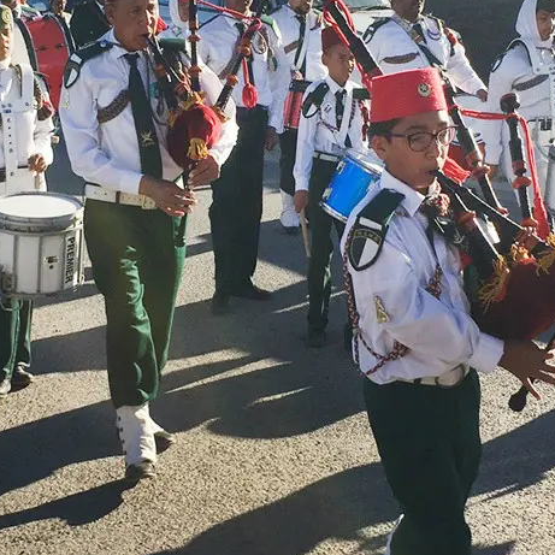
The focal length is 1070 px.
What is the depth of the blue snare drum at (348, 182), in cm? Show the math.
Endpoints: (372, 153), (326, 212)
Physical size ~ 32.4 cm
Size in pixels = sqrt((372 - 326)**2 + (212 - 153)**2) = 75 px
Depth = focal length * physical size / size in pixels = 1070 * 32.4 / 75 = 462.2 cm
